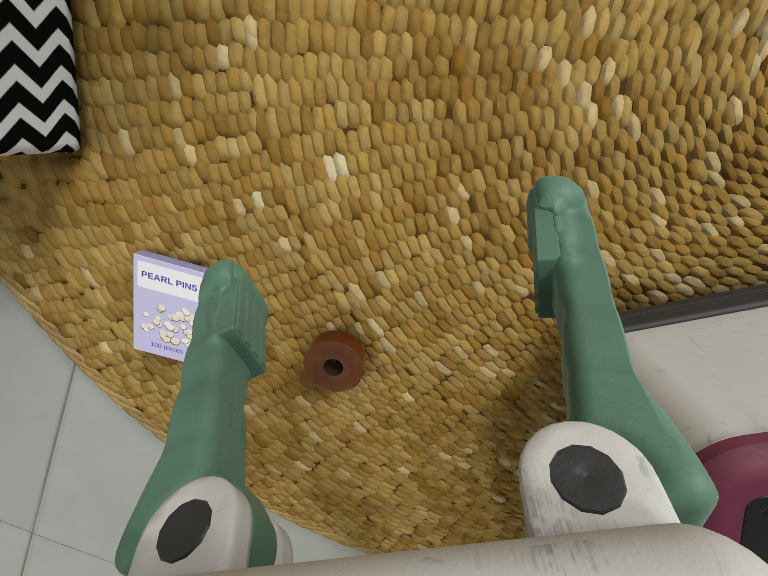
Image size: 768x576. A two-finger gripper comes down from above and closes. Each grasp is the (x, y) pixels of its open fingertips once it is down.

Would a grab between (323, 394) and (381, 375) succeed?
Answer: No

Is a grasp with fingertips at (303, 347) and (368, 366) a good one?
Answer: Yes

